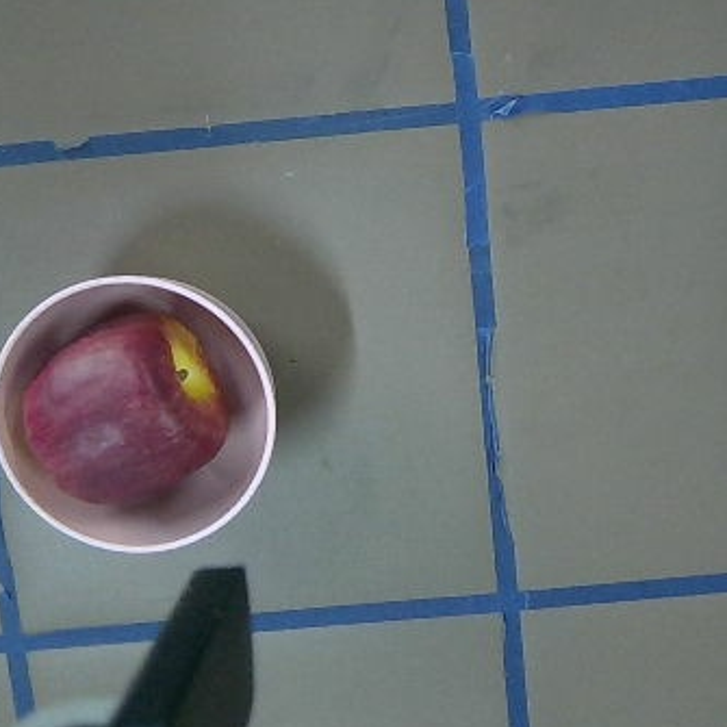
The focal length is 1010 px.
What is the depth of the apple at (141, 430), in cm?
41.8
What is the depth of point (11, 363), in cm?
42.0
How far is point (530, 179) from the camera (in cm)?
45.7
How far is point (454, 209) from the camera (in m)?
0.460
